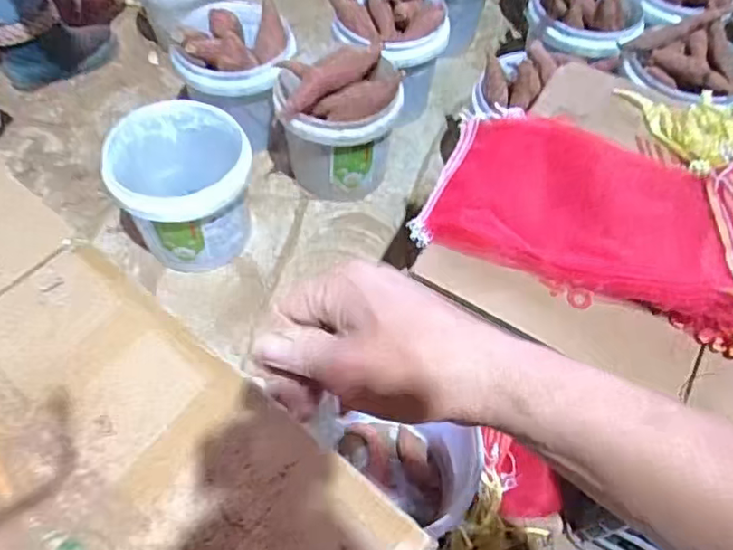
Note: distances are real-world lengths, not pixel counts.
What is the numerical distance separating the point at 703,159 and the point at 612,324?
0.284 m

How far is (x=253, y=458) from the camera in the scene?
515mm

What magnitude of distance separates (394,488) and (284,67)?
673 mm

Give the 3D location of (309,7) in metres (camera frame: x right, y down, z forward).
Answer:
(-0.130, -0.613, 1.373)

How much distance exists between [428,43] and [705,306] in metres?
0.708

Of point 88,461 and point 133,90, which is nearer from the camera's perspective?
point 88,461

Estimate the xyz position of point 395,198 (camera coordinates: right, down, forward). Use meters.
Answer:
(0.054, -0.144, 1.123)

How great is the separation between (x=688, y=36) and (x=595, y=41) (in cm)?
15.6

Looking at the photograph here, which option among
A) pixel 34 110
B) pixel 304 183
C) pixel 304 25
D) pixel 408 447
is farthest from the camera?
pixel 304 25

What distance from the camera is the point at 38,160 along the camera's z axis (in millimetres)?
1136

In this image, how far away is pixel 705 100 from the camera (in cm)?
79.8

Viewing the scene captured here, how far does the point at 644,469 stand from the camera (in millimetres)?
239

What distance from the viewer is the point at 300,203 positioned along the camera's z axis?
43.03 inches

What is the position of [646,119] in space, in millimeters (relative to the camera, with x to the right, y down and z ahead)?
(379, -210, 809)

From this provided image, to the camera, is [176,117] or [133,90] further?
[133,90]

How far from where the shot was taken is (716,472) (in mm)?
231

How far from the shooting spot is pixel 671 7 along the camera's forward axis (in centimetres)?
116.6

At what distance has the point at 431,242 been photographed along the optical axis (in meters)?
0.666

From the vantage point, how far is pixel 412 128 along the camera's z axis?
1.222m

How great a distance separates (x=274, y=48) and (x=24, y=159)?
1.710 feet

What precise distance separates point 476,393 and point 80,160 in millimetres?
1116

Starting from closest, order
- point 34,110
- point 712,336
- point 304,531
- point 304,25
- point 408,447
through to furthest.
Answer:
point 304,531
point 712,336
point 408,447
point 34,110
point 304,25

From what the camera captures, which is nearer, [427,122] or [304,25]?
[427,122]
